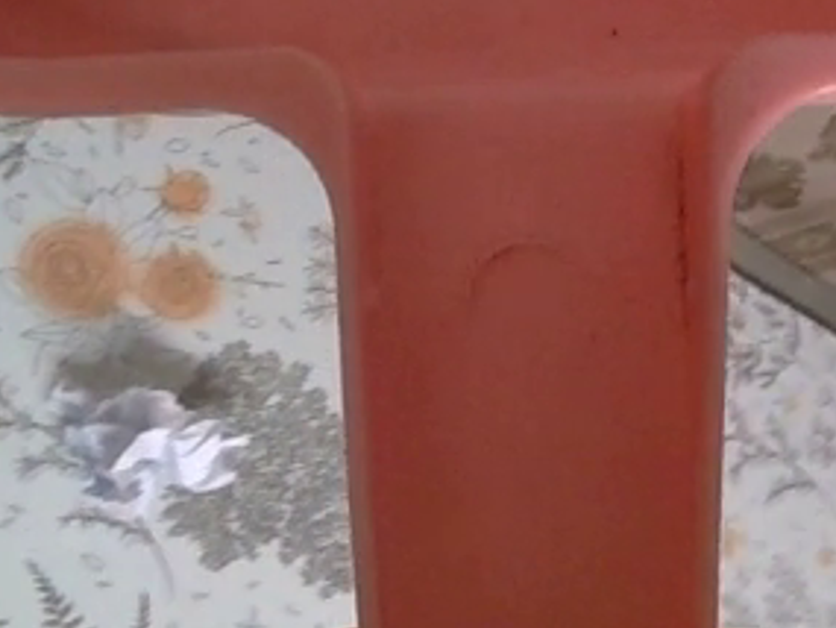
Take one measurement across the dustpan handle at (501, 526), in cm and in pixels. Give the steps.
Real size: about 2.4 cm
Opposite edges: (356, 526), (717, 526)
Size in pixels = 717 - 356 = 361 px
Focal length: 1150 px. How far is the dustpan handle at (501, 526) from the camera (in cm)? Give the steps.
Depth = focal length * real size / size in pixels = 1150 * 2.4 / 361 = 7.6 cm
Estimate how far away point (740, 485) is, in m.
0.624
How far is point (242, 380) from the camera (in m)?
0.468
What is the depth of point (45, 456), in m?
0.416
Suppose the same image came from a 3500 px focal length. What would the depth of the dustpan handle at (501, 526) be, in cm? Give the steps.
Depth = focal length * real size / size in pixels = 3500 * 2.4 / 361 = 23.3 cm
